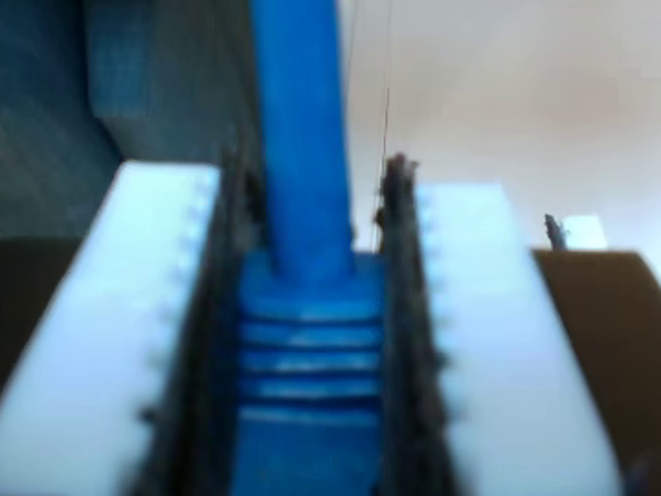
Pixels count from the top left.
From the look of it, the point at [24, 133] is 1.13 metres from the camera.
The range from the camera to the point at [46, 68] is 1.16 metres.
The estimated depth of the point at [219, 61] from the camera is 1.52 metres.
In the real scene, the point at [593, 190] and the point at [24, 133] are separated by 1.00 metres, point to point.
The vector from the point at [368, 136] to the point at [4, 149] has a length of 0.90 metres.
